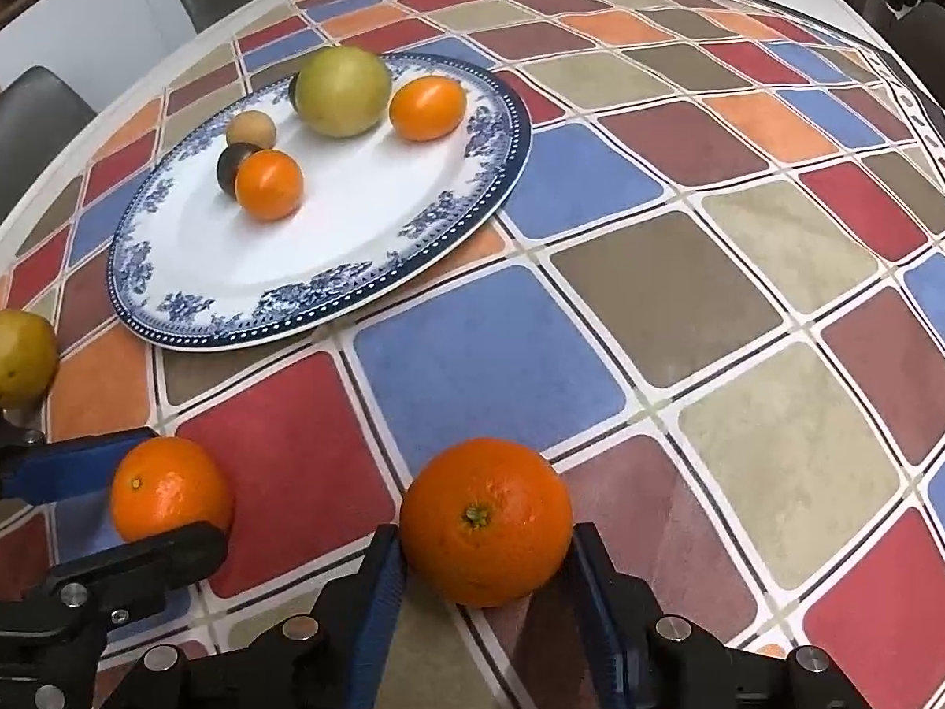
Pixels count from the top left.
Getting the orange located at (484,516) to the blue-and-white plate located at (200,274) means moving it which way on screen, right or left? left
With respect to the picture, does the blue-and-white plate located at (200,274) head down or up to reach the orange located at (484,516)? down
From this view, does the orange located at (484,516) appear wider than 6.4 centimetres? no
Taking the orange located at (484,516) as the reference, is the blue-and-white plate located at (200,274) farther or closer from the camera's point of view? farther
